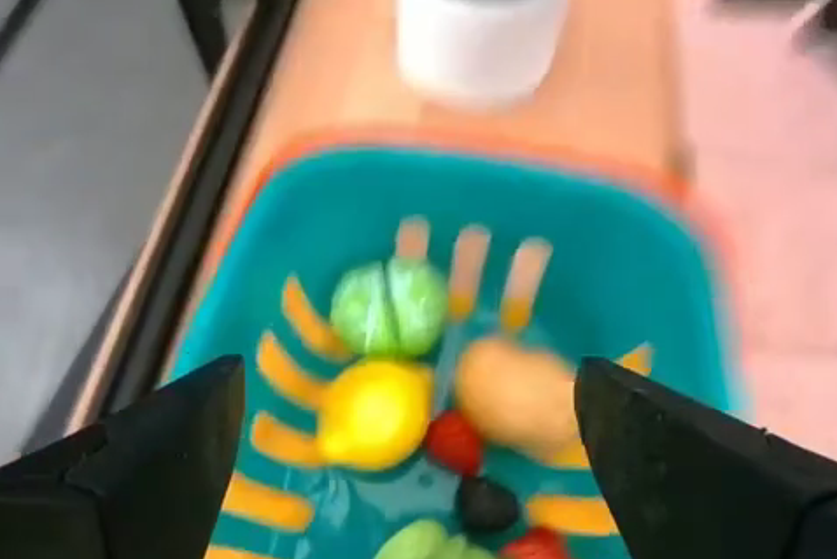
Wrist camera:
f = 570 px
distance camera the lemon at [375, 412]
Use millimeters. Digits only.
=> 217
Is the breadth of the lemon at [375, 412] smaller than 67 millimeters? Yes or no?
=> yes
